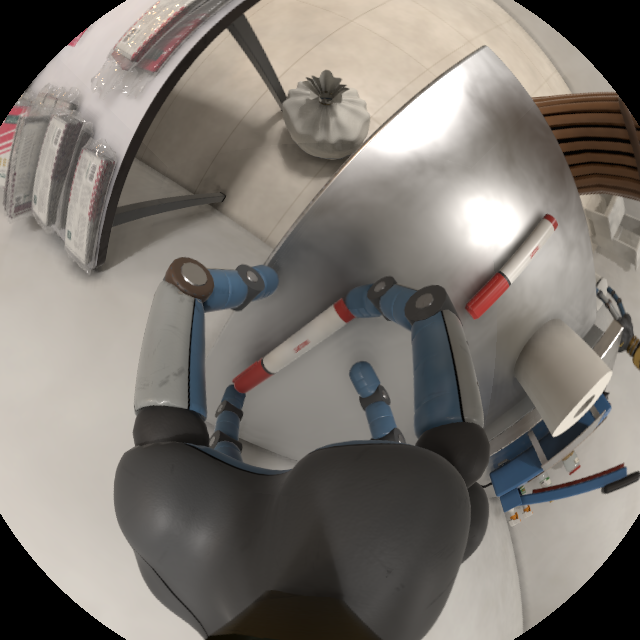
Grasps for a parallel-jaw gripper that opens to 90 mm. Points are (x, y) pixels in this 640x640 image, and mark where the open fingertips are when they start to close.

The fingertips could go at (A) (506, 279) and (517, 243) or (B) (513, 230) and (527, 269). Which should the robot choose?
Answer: B

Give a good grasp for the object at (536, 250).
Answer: [[493, 252], [519, 278]]

